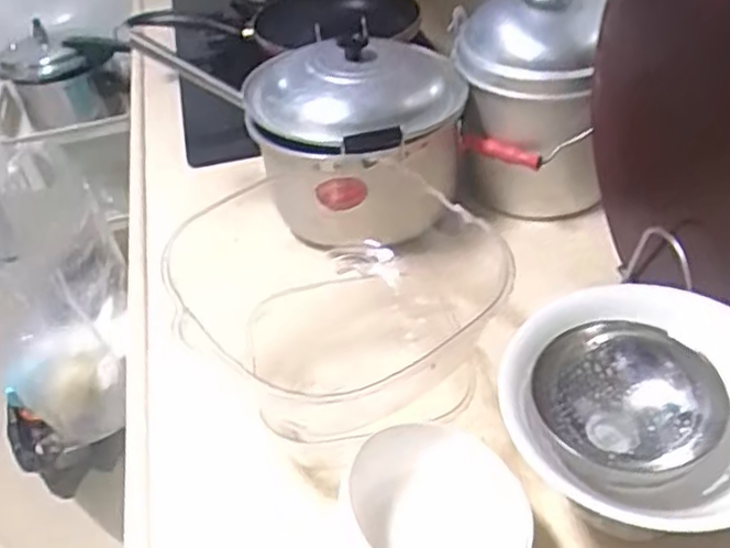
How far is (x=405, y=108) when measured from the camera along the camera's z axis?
0.80 metres

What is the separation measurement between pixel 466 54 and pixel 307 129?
8.54 inches

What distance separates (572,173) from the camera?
84.3 centimetres

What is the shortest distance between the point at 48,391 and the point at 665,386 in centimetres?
66.6

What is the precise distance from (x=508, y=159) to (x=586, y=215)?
0.446 ft

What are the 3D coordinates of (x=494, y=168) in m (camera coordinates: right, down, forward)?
(0.146, -0.119, 0.843)

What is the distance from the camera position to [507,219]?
2.894ft

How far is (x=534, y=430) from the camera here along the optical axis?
514 millimetres

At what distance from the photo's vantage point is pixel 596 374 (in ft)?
1.80

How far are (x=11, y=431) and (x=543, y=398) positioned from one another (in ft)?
2.15

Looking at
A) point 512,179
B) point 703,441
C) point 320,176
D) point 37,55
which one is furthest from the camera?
point 37,55

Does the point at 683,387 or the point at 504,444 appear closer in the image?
the point at 683,387

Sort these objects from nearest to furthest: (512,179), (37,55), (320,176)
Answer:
(320,176)
(512,179)
(37,55)

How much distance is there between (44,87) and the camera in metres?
2.01

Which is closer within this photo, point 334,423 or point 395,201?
point 334,423

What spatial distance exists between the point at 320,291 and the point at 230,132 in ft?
2.20

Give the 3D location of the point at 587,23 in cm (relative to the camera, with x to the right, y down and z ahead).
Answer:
(25.3, -28.4, 84.7)

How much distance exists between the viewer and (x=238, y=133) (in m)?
1.27

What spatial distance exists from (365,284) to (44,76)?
162.9 centimetres

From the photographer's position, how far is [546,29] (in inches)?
33.34

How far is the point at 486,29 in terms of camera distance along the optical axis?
84.1 cm

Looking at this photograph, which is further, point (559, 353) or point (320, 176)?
point (320, 176)

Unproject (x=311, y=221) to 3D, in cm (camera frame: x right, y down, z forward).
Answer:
(-5.9, -5.8, 82.2)
